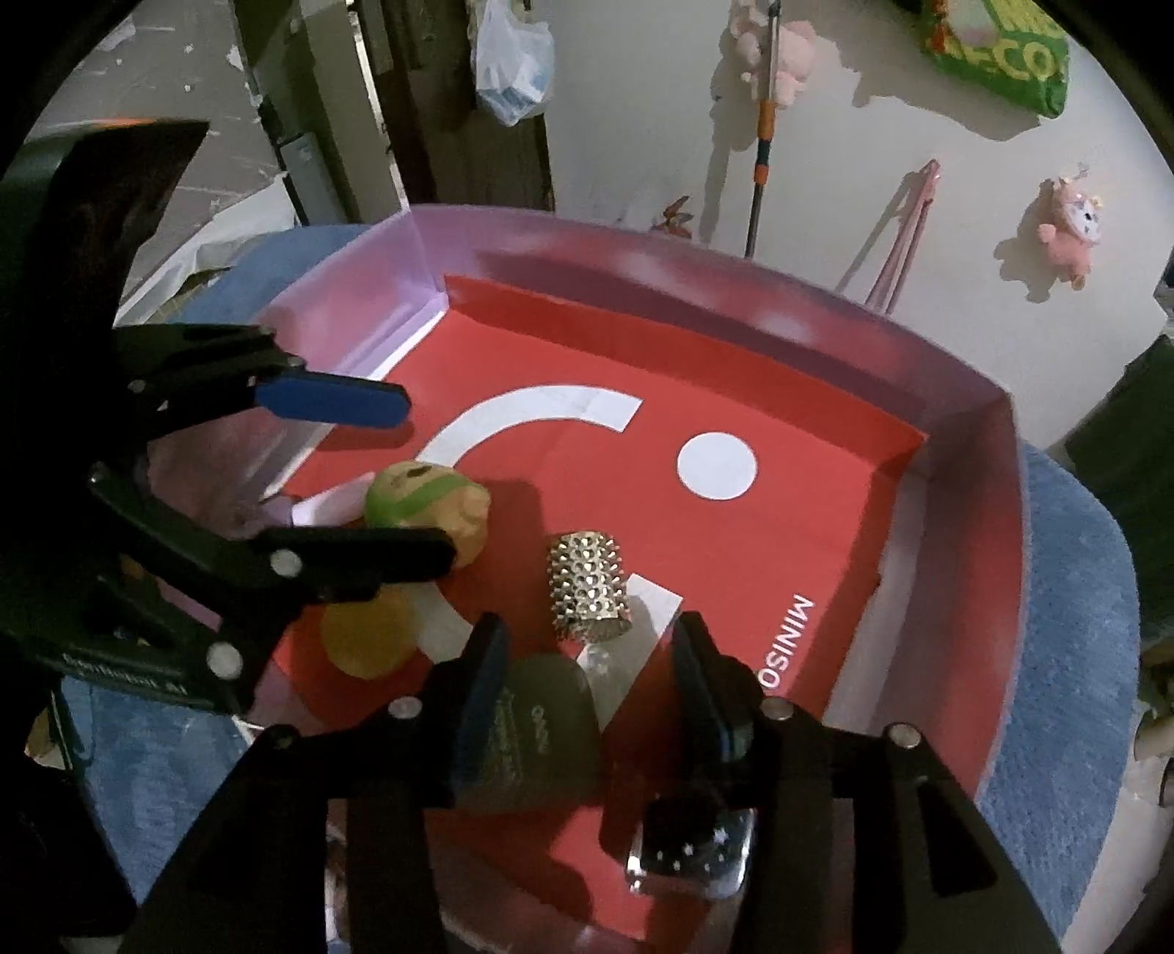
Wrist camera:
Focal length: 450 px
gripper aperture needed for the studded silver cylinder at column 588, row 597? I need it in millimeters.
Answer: The physical width of the studded silver cylinder at column 588, row 597 comes out to 23 millimeters.
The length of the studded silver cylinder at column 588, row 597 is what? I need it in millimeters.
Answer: Measured along its longest side, the studded silver cylinder at column 588, row 597 is about 36 millimeters.
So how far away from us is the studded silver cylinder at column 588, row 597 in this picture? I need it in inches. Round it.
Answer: The distance between the lens and the studded silver cylinder at column 588, row 597 is 5 inches.
